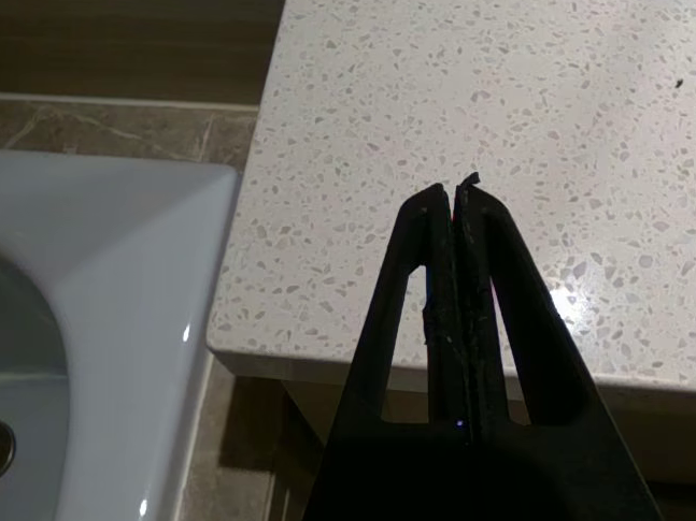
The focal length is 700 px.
Measured from the camera, the spot at pixel (387, 24) is 13.2 in away.
The distance from the camera to the spot at pixel (173, 418) is 19.3 in.
In terms of distance to the camera, between the spot at pixel (654, 388) and the spot at pixel (34, 122) the larger belongs to the spot at pixel (34, 122).
Measured in 3D, the distance from the spot at pixel (173, 418) to the spot at pixel (654, 388) is 13.4 in.
Looking at the spot at pixel (178, 348) and the spot at pixel (346, 189), what sits nearer the lens is the spot at pixel (346, 189).
Between the spot at pixel (178, 348) and the spot at pixel (346, 189), the distance is 10.4 in.
